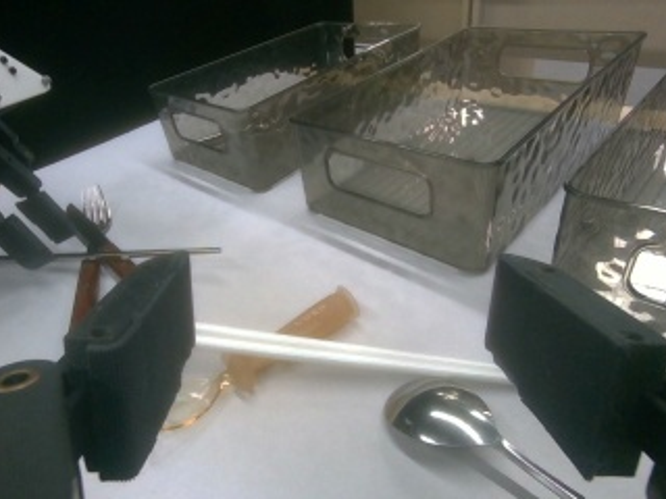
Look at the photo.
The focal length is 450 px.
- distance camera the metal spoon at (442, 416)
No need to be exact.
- 20cm
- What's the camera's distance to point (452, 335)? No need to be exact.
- 25cm
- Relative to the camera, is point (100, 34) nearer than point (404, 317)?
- No
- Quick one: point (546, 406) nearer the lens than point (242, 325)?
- Yes
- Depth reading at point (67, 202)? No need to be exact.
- 42cm
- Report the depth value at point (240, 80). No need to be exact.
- 51cm
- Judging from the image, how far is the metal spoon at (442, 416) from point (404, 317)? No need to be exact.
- 7cm
